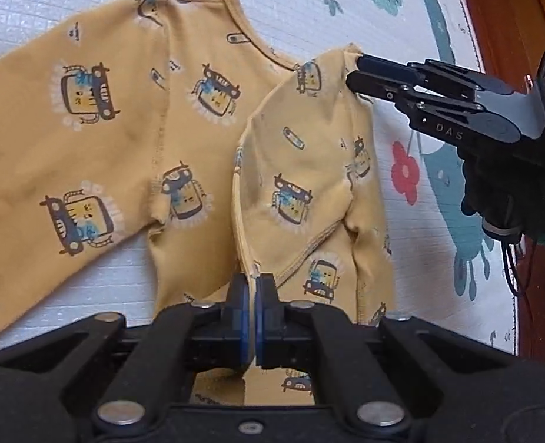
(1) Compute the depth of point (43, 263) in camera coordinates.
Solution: Roughly 17.6 centimetres
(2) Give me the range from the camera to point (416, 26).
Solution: Roughly 50.0 centimetres
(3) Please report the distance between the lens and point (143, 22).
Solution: Roughly 22.0 centimetres
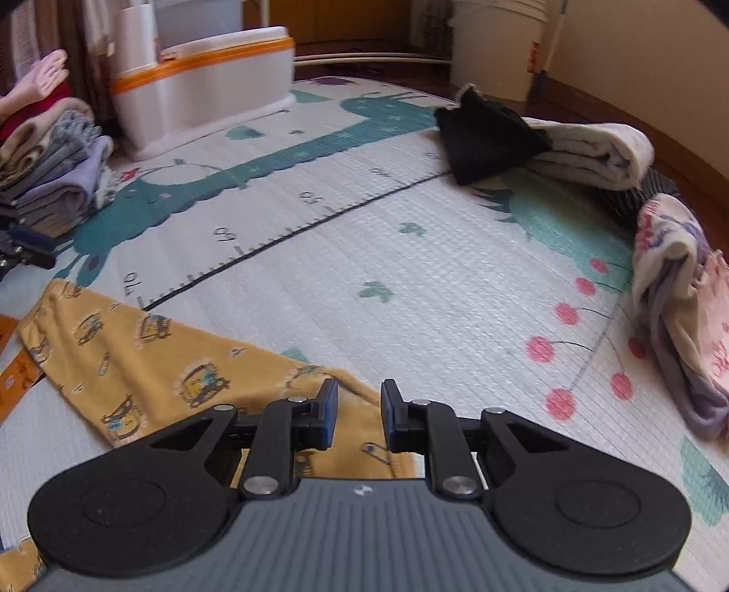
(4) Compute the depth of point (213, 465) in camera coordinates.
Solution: Roughly 6.5 centimetres
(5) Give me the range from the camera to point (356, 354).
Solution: Roughly 22.0 centimetres
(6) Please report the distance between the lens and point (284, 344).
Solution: Roughly 22.4 centimetres
